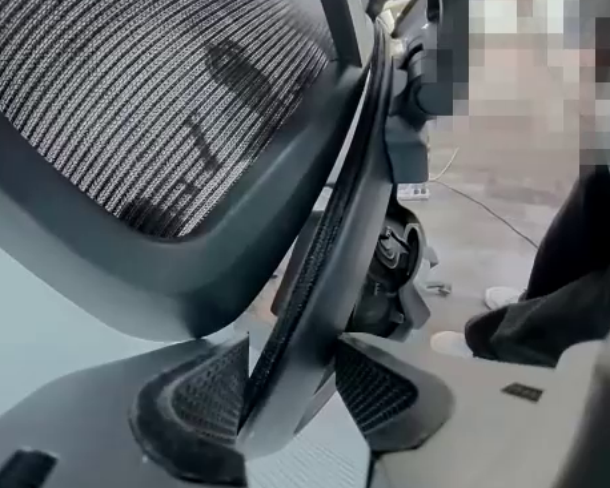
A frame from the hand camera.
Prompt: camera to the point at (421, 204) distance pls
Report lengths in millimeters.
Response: 1071

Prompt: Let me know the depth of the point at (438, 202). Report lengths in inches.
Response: 39.8

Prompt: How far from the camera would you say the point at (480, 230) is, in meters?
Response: 0.839

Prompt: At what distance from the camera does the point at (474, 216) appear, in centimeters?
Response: 87.6

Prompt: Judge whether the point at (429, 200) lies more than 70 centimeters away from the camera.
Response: Yes.

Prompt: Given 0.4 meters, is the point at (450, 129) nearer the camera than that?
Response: No.

